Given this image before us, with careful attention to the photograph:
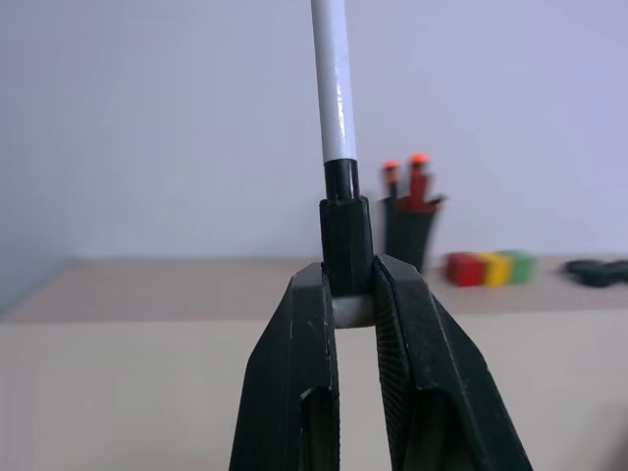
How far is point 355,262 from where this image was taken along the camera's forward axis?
0.10m

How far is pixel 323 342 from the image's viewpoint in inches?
2.60

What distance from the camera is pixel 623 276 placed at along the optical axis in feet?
1.94

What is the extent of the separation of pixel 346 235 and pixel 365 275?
0.01m

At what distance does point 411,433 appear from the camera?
0.06 m

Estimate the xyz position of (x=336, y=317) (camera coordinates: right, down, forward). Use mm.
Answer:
(6, 20, 96)

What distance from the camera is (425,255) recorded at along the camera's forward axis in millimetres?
542

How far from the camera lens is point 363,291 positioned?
9.6 centimetres

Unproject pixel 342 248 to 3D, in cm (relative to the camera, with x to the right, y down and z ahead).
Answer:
(0.7, 0.3, 9.7)

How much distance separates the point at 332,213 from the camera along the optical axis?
0.321 ft

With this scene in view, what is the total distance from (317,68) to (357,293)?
61 millimetres

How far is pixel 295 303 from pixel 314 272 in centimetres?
1.8

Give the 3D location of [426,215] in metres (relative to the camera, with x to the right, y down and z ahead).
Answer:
(0.150, -0.030, 0.512)

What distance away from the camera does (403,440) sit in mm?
65

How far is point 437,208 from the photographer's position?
1.707 feet
